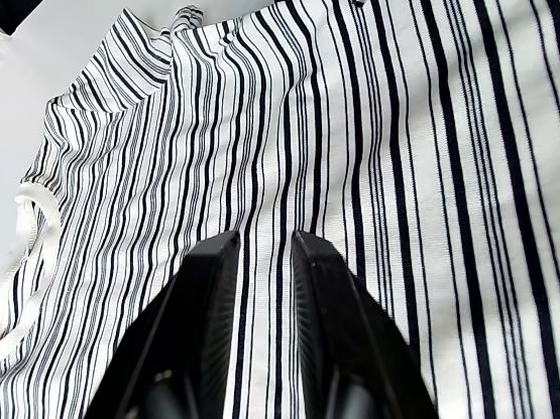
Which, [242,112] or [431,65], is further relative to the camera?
[242,112]

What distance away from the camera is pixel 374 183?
0.462ft

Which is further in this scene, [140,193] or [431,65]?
[140,193]

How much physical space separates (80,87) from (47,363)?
24.8cm

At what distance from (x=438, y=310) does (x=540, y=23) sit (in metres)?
0.126

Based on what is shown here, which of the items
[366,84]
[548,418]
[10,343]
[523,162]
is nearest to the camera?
[548,418]

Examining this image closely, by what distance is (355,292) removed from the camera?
0.213 ft

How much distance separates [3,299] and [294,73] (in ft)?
0.987

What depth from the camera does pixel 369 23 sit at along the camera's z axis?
17.3cm

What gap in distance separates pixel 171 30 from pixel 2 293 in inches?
10.68

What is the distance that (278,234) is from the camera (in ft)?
0.510

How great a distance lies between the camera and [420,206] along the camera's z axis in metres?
0.129

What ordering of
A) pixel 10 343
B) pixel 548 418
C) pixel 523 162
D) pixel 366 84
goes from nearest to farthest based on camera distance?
1. pixel 548 418
2. pixel 523 162
3. pixel 366 84
4. pixel 10 343

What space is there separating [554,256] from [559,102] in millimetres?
60

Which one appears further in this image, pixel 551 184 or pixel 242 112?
pixel 242 112

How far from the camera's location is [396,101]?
0.152 m

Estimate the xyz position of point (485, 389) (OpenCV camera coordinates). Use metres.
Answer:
(0.067, 0.058, 0.096)

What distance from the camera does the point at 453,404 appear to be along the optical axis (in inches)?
3.87

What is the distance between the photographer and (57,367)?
19.2 cm

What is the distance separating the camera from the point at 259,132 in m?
0.189

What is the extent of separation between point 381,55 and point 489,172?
3.27 inches

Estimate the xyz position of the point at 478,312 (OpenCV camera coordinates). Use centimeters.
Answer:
(6.9, 3.6, 10.6)

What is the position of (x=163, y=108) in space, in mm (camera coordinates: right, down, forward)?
(-93, -81, 250)
